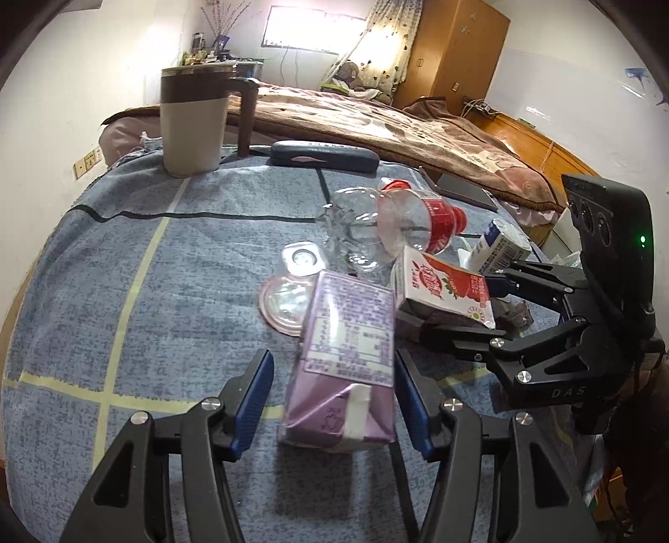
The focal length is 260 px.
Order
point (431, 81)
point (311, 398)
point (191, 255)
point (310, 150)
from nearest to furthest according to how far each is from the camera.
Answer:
point (311, 398)
point (191, 255)
point (310, 150)
point (431, 81)

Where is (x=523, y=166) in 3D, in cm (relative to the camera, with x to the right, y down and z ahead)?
(101.9, -65.0, 96.6)

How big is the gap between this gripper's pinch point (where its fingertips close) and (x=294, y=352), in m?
0.023

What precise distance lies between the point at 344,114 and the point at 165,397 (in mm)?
1166

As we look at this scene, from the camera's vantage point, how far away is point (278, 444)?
0.104 m

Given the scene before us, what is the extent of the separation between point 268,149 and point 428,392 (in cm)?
33.8

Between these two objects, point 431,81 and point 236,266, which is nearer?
point 236,266

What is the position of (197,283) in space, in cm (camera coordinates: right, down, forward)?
(-8.8, -0.3, 15.4)

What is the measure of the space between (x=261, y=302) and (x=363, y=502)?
5.09 inches

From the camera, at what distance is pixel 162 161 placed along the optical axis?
236 millimetres

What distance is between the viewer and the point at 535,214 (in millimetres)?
818

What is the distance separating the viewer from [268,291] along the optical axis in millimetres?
164

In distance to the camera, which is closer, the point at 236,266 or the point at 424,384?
the point at 424,384

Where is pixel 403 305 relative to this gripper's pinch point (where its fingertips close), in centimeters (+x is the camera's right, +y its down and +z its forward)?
(4.1, -2.5, 1.0)

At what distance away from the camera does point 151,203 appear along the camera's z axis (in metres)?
0.193

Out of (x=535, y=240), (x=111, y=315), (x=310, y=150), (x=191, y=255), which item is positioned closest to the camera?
(x=111, y=315)

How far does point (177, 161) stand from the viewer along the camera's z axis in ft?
0.744

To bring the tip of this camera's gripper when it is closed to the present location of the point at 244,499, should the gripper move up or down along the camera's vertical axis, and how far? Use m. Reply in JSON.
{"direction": "down", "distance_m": 0.059}

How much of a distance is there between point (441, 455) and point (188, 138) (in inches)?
12.55

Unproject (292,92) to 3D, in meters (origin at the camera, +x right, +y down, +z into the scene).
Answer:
(-0.249, -1.265, 1.296)

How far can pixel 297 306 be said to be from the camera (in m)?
0.159

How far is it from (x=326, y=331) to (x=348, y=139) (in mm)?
652

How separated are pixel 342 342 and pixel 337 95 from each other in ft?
6.685

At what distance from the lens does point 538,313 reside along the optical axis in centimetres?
21.8

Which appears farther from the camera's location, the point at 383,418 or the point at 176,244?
the point at 176,244

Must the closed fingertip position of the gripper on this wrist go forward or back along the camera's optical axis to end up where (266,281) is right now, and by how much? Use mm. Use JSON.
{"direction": "forward", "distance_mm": 39}

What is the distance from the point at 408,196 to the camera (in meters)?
0.180
